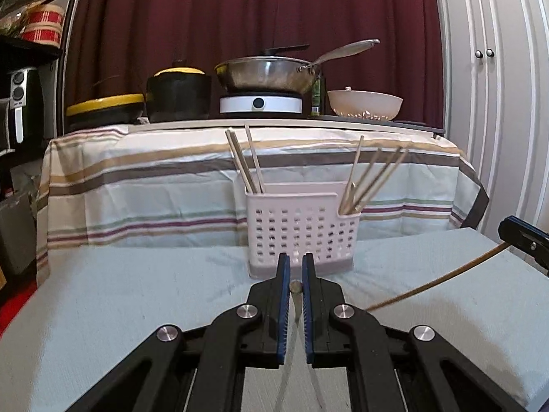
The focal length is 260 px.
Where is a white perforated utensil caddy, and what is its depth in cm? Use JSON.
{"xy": [295, 219], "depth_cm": 38.4}
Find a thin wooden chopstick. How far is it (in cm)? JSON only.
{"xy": [249, 135], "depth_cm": 54.1}
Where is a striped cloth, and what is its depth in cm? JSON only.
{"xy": [128, 186], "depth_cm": 52.4}
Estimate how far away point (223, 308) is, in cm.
32.6
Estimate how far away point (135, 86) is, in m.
0.874
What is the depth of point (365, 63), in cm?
103.5
